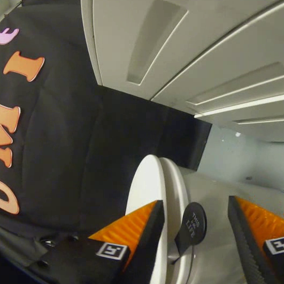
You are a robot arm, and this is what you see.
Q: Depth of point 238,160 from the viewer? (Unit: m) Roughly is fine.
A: Roughly 0.70 m.
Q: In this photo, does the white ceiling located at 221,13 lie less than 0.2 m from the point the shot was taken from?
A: Yes.
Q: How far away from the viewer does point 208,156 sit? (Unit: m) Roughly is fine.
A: Roughly 0.95 m.
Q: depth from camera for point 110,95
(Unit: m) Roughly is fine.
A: Roughly 0.92 m.
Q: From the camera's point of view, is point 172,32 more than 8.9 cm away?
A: Yes.
